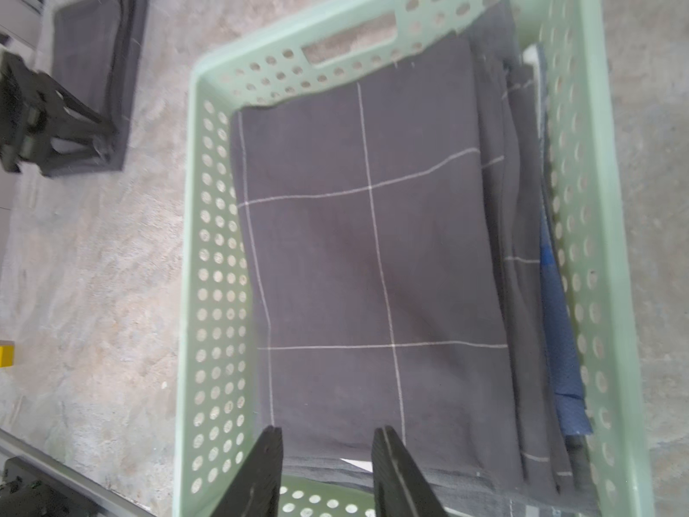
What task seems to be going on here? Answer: Handling folded laundry
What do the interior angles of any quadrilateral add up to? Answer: They add up to 360 degrees.
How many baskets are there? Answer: There is one basket.
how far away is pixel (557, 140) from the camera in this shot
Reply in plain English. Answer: Pixel (557, 140) sits about 17.0 cm away.
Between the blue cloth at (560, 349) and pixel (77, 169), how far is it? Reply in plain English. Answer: approx 58.8 cm
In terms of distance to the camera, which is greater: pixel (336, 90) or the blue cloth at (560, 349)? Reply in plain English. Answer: Looks like pixel (336, 90).
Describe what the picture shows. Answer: A gripper is above a pale green plastic basket holding folded dark grey fabric with thin white lines, with something blue tucked along the right side, all on a mottled grey surface.
